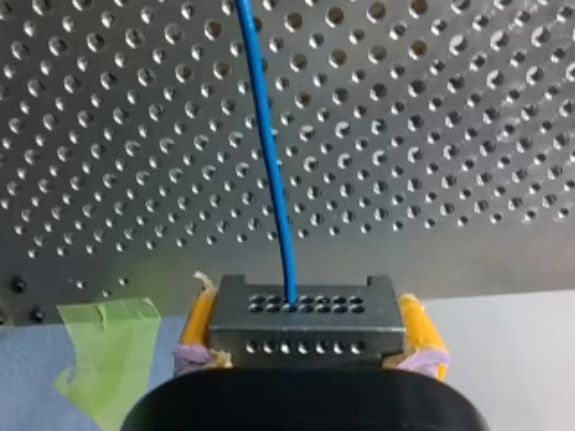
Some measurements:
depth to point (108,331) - 40.4 centimeters.
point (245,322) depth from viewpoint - 11.2 centimeters.
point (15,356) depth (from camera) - 48.0 centimeters.
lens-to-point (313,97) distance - 29.0 centimeters.
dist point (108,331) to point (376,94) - 26.1 centimeters.
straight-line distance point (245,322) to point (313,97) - 19.9 centimeters.
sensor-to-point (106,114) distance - 30.1 centimeters.
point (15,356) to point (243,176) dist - 30.3 centimeters.
